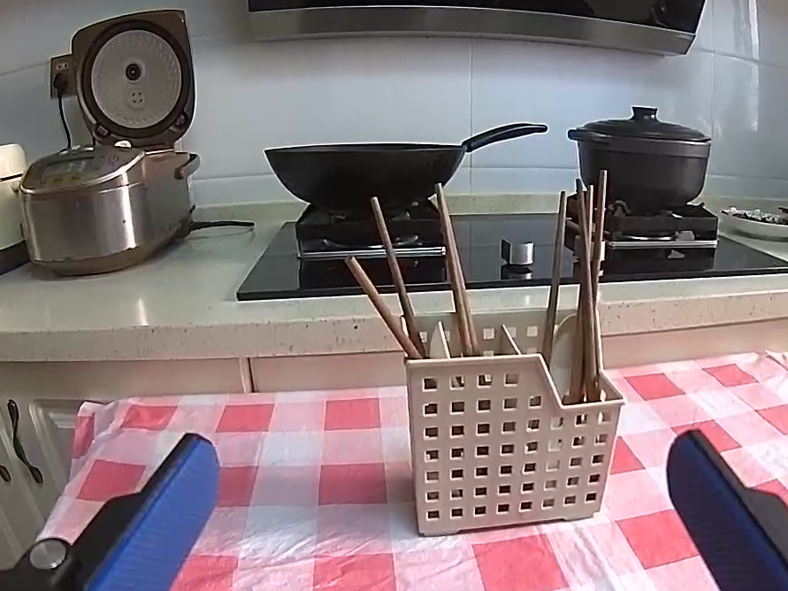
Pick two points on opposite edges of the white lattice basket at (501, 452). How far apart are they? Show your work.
True span ≈ 15.7 cm
Opposite edges: (506, 320), (525, 523)
Span in pixels = sqrt((525 - 506)^2 + (523 - 320)^2) = 204 px
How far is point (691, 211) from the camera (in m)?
0.857
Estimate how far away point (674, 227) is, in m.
0.846
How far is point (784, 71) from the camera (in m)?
1.192
